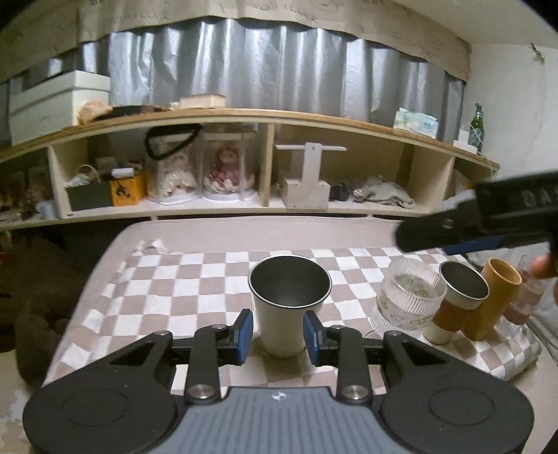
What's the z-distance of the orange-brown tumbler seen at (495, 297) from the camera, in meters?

Approximately 0.273 m.

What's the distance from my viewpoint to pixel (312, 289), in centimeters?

Pixel (312, 289) sits about 28.2 cm away.

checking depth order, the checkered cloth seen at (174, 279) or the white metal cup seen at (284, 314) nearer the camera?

The white metal cup, I think.

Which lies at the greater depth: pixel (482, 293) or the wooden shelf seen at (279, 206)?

It would be the wooden shelf seen at (279, 206).

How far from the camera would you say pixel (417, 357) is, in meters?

Roughly 0.080 m.

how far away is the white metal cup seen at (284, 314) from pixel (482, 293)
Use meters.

Looks like 0.270 m.

